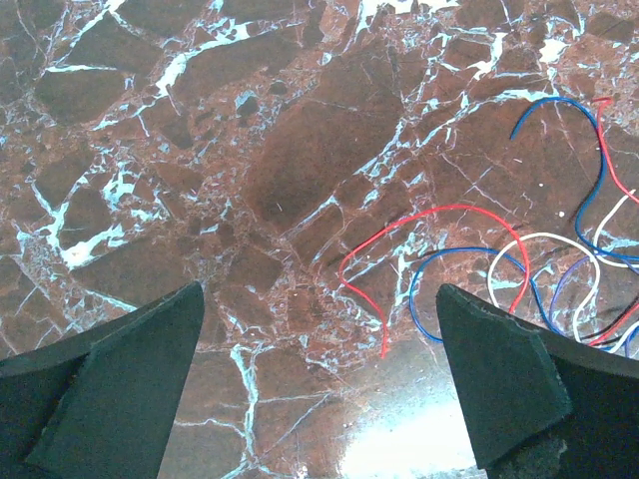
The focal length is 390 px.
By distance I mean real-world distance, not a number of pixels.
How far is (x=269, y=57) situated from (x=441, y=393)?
0.905 ft

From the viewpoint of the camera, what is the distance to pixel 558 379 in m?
0.073

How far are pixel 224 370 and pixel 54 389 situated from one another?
220 millimetres

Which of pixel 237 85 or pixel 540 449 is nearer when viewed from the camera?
pixel 540 449

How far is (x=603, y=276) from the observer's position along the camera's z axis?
0.874 ft

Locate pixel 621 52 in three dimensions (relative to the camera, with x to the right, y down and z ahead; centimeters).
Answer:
(21.9, -13.7, 28.2)

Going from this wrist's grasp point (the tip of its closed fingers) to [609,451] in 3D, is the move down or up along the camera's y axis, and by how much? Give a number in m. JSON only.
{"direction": "down", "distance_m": 0.016}

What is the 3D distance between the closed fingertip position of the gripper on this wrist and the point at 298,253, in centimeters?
13.2

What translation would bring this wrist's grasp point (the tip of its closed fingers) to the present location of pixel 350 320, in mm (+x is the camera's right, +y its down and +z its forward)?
(27, 38, 124)

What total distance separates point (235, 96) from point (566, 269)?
0.888 ft

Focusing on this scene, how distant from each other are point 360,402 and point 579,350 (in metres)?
0.206

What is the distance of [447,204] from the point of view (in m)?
0.278

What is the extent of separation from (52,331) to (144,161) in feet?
0.472

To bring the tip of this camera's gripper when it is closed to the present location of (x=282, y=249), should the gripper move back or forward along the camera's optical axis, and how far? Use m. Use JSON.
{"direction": "forward", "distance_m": 0.133}

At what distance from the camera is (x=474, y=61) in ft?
0.945

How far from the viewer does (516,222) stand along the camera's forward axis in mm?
274

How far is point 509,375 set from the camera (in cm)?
9.2

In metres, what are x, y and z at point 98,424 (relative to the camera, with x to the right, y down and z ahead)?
(-0.046, 0.038, 0.080)

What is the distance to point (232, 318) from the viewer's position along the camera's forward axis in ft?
0.917

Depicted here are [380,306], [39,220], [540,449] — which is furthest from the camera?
[39,220]

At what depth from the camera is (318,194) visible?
0.285m

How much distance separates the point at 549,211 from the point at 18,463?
0.303 m

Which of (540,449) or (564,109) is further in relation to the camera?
(564,109)

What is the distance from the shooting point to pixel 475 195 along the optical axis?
27.8 cm

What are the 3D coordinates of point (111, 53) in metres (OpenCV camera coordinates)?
(-0.166, -0.149, 0.307)

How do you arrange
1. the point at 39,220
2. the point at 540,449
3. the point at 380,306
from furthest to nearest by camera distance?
the point at 39,220 > the point at 380,306 > the point at 540,449

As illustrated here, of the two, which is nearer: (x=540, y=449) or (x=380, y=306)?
(x=540, y=449)
